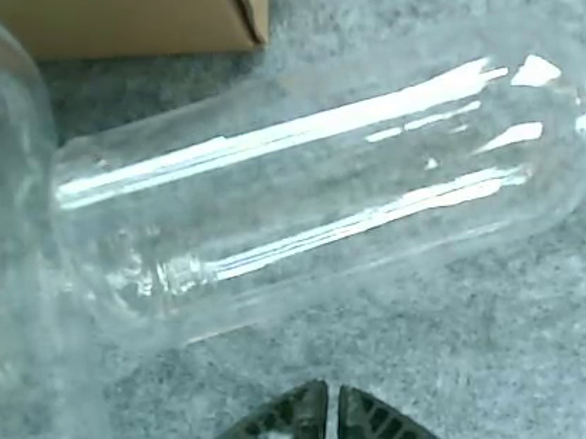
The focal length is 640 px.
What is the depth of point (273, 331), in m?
0.14
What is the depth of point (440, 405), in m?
0.14
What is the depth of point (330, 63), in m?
0.15
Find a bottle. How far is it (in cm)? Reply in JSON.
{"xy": [212, 215], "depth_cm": 14.3}
